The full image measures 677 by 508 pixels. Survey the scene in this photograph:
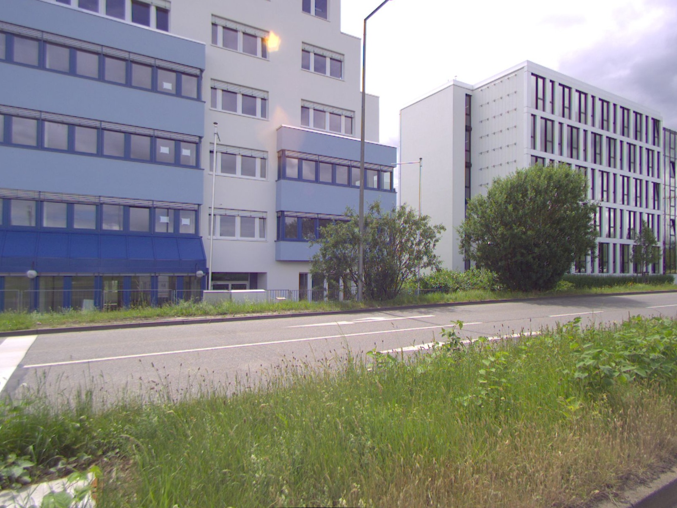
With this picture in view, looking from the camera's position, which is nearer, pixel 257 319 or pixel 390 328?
pixel 390 328

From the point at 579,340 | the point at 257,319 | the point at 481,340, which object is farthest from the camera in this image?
the point at 257,319

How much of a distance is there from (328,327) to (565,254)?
15553 mm

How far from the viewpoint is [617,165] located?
4602cm

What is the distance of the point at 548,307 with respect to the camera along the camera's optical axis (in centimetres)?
1392

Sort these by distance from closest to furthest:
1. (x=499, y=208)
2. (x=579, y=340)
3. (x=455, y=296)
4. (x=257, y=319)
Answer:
1. (x=579, y=340)
2. (x=257, y=319)
3. (x=455, y=296)
4. (x=499, y=208)

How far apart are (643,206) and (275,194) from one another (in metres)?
44.6

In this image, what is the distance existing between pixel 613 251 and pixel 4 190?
169 ft

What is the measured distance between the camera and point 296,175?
26317 millimetres

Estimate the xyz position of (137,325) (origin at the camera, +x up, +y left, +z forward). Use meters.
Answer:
(-1.56, 4.55, 9.21)

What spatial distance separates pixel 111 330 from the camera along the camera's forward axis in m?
8.67

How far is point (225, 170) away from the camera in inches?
976

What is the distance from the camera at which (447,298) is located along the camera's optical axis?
15665 mm

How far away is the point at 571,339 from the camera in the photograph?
458 cm

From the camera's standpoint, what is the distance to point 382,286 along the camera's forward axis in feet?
53.5

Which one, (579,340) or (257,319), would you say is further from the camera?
(257,319)

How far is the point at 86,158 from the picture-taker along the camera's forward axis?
20.0 meters

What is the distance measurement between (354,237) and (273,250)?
12.7 meters

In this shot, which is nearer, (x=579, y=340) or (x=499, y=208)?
(x=579, y=340)

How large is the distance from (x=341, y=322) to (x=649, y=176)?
2120 inches

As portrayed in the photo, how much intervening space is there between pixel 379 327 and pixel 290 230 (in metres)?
22.8

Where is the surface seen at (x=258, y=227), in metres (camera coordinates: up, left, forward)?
(1.77, 5.55, 28.64)

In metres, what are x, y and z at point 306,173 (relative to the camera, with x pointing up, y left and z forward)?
(5.97, 2.48, 32.29)
